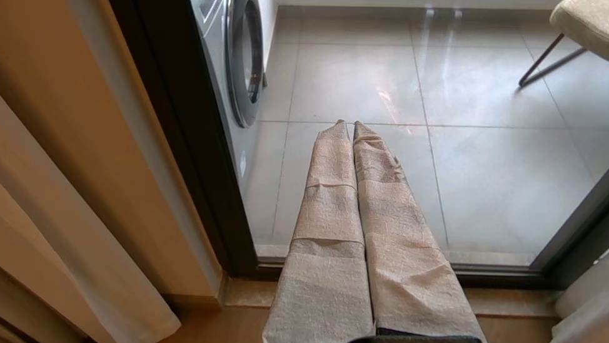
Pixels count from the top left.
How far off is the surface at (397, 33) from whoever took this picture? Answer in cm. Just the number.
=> 206.7
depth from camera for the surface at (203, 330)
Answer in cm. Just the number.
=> 120.4
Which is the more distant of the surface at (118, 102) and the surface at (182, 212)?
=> surface at (182, 212)
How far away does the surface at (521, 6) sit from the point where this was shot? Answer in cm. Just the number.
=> 202.4
